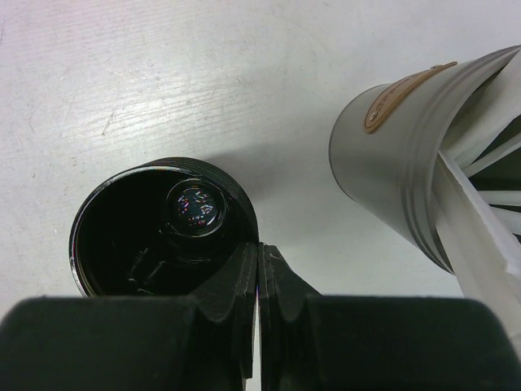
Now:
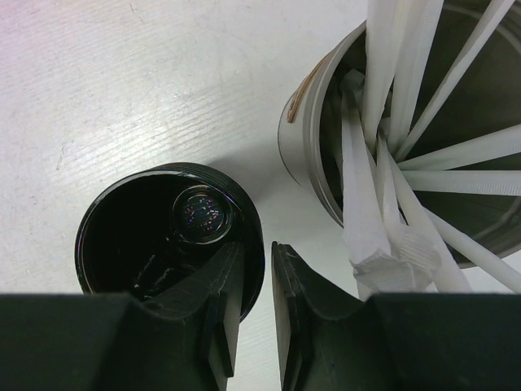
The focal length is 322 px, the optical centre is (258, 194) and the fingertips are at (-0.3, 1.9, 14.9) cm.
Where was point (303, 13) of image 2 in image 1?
[378, 20]
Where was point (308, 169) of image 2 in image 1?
[399, 186]
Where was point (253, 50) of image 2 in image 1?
[322, 49]
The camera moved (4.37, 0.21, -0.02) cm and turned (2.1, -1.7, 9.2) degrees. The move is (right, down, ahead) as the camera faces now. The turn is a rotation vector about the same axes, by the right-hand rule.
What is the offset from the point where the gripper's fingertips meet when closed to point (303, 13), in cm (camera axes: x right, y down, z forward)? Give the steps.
Same point in image 1: (378, 20)
Lens distortion: small
With the camera's turn undone = (378, 20) rotated by (-2.1, 1.7, -9.2) degrees = (358, 16)
Shift in x = 358 − 303 = 55 px
Pixels from centre = 358 − 258 = 100 px
Depth = (focal length × move right − pixels from centre × move ahead) ÷ shift = (322 × 4.37 − 100 × (-0.02)) ÷ 55 = (1407.14 − (-2)) ÷ 55 = 1409.14 ÷ 55 = 25.6 cm
Right of the camera ≈ 3.6 cm
Down from the camera ≈ -14.6 cm
Offset = (right, down, depth) − fingertips = (3.6, -14.6, 25.6) − (-0.3, 1.9, 14.9) = (3.9, -16.5, 10.7) cm
Between the fingers? no
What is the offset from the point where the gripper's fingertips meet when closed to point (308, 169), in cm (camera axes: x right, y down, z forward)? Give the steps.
Same point in image 1: (399, 186)
Lens distortion: small
With the camera's turn undone = (399, 186) rotated by (-2.1, 1.7, -9.2) degrees = (408, 174)
Shift in x = 408 − 308 = 100 px
Pixels from centre = 408 − 258 = 150 px
Depth = (focal length × move right − pixels from centre × move ahead) ÷ shift = (322 × 4.37 − 150 × (-0.02)) ÷ 100 = (1407.14 − (-3)) ÷ 100 = 1410.14 ÷ 100 = 14.1 cm
Right of the camera = (x − centre x) × depth ÷ focal length = (308 − 258) × 14.1 ÷ 322 = 2.2 cm
Down from the camera = (y − centre y) × depth ÷ focal length = (169 − 194) × 14.1 ÷ 322 = -1.1 cm
Offset = (right, down, depth) − fingertips = (2.2, -1.1, 14.1) − (-0.3, 1.9, 14.9) = (2.5, -3.0, -0.8) cm
Between the fingers? no
